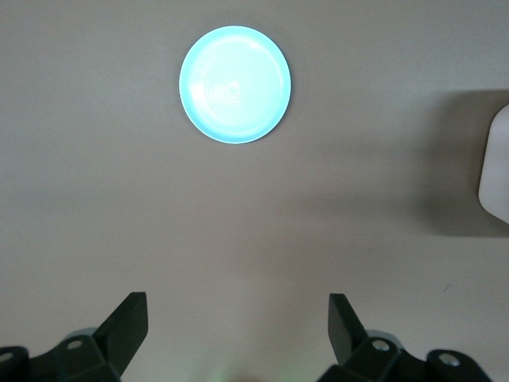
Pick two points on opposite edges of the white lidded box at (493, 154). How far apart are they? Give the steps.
True span: about 16.2 cm
Edge pixels: (493, 118), (493, 216)
Span in pixels = 216 - 118 = 98 px
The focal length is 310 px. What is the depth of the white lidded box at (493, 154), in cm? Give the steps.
Distance from the camera = focal length * true span / span in pixels = 310 * 16.2 / 98 = 51.2 cm
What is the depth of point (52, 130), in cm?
56.3
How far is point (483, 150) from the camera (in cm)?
52.7
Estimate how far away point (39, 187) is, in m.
0.592
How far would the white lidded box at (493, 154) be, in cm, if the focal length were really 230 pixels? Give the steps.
Distance from the camera = focal length * true span / span in pixels = 230 * 16.2 / 98 = 38.0 cm
